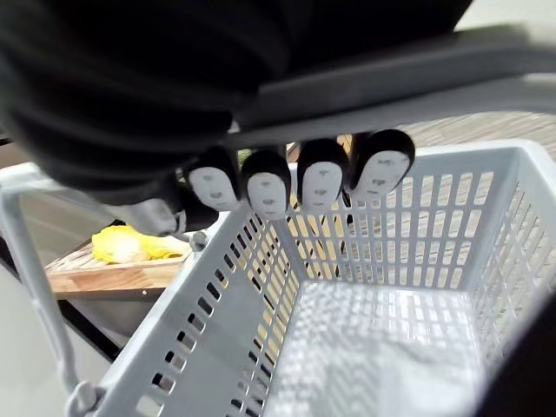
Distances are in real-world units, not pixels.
est. distance the spot at pixel (472, 279) to the spot at pixel (412, 210) - 0.106 metres
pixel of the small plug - No small plug in view
basket (x, y) - (382, 348)
the spot at pixel (546, 394) depth from viewpoint - 0.147 metres
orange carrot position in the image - Not found
